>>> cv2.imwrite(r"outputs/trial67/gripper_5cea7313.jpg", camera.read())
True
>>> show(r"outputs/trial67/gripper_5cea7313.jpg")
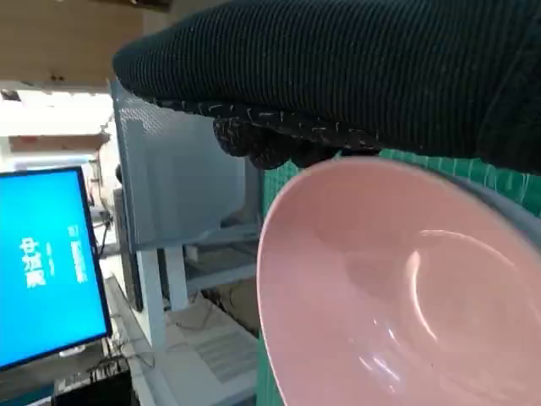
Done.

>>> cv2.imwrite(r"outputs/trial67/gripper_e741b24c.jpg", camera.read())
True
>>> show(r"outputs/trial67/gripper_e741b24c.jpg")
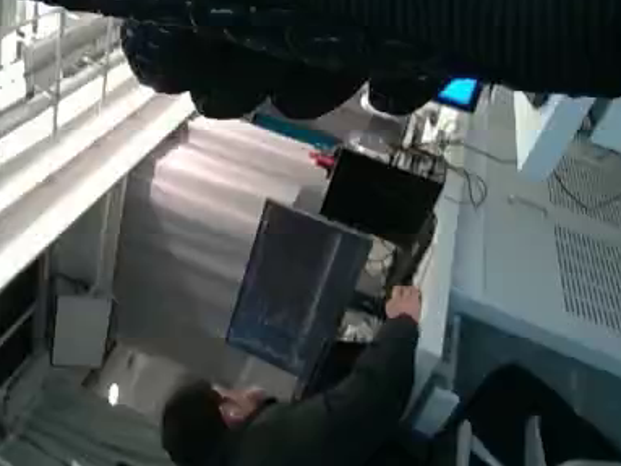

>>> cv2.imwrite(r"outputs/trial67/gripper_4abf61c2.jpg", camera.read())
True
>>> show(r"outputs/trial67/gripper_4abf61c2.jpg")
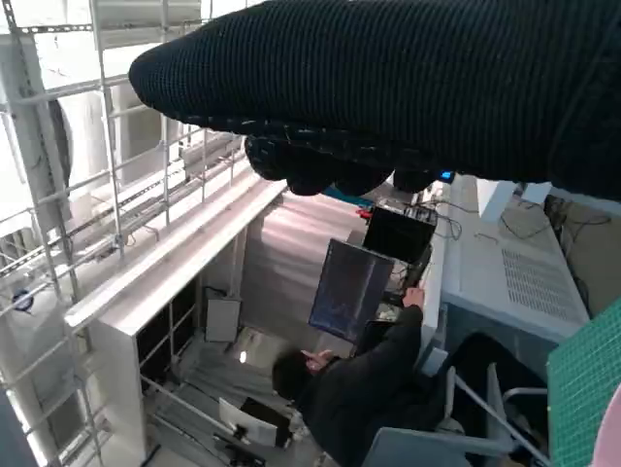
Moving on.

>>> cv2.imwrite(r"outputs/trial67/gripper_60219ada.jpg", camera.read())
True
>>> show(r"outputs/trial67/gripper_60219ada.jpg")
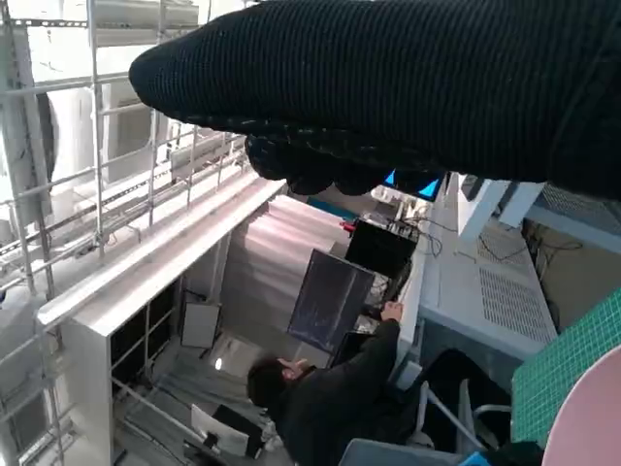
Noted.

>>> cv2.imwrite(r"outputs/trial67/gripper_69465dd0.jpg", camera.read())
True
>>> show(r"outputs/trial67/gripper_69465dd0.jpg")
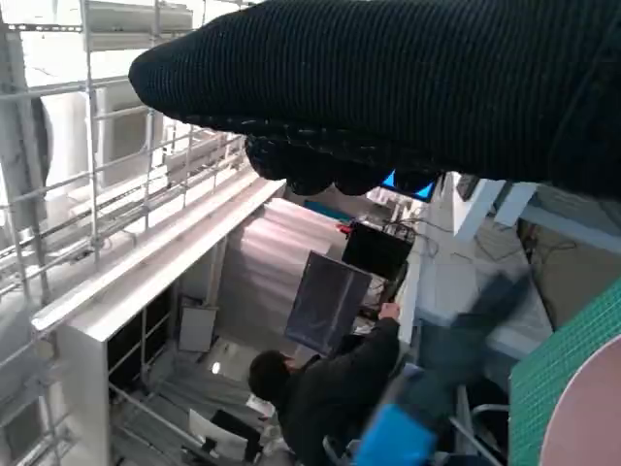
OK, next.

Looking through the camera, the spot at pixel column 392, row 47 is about 6 cm away.
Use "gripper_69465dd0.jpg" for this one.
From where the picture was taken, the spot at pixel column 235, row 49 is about 7 cm away.
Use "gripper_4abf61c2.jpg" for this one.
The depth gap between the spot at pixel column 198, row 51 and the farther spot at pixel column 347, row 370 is 121 cm.
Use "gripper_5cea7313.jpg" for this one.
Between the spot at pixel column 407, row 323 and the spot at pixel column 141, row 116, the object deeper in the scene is the spot at pixel column 141, row 116.
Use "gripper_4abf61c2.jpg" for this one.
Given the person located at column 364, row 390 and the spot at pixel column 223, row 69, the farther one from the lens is the person located at column 364, row 390.
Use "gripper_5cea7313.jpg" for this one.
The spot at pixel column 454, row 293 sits 13 cm from the camera.
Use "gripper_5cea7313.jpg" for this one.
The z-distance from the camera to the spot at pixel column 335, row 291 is 15 cm.
